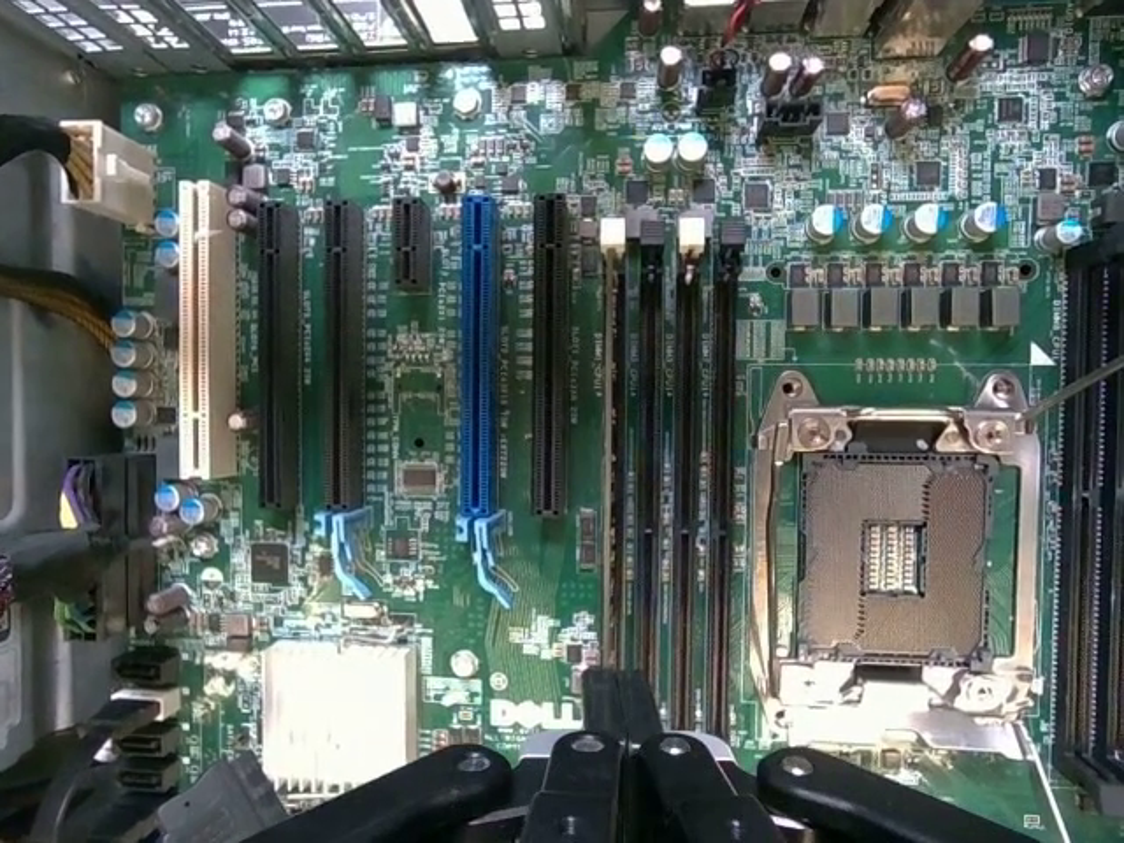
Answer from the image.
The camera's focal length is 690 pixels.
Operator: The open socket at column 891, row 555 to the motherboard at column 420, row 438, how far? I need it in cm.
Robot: I'd say 13.8 cm.
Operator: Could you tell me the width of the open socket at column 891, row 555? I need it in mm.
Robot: 77 mm, roughly.
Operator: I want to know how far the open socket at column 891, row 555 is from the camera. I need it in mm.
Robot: Depth: 192 mm.
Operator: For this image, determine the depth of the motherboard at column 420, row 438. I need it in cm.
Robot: Roughly 20.6 cm from the viewpoint.
